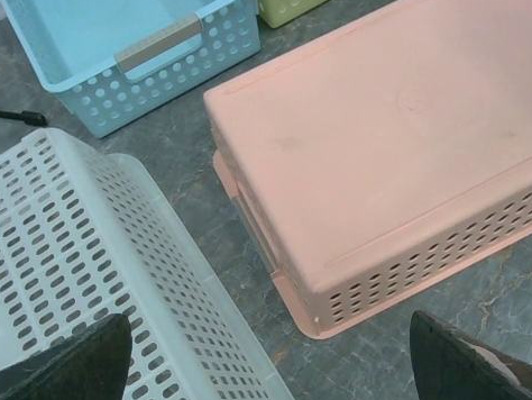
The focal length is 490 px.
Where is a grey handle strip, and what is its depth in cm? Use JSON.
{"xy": [184, 28], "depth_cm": 41.3}
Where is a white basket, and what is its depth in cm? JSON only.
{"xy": [49, 244], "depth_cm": 32.3}
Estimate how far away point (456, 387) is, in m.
0.11
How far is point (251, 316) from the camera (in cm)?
39.0
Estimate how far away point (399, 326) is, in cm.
36.8
